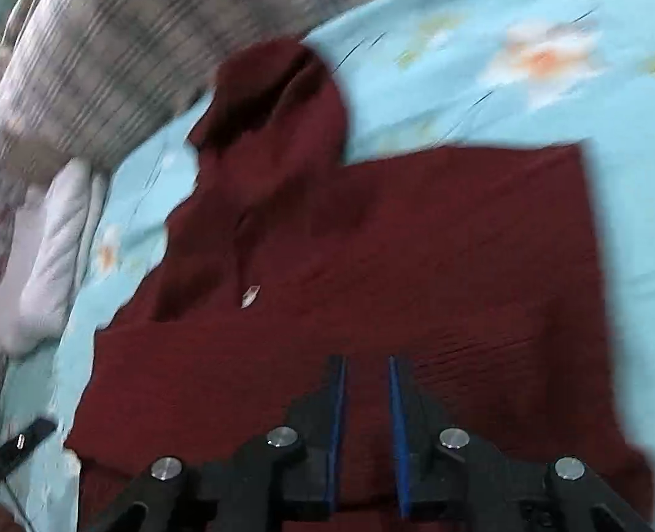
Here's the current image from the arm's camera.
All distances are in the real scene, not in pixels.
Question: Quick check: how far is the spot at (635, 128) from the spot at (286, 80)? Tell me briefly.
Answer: 30.8 centimeters

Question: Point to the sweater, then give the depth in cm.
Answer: (401, 257), 20.6 centimeters

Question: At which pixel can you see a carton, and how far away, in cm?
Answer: I can't answer that: there isn't a carton in the photo.

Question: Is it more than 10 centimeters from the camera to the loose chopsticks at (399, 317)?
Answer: I don't see any loose chopsticks in this image.

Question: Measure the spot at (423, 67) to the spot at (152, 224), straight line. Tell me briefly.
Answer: approx 35.3 centimeters

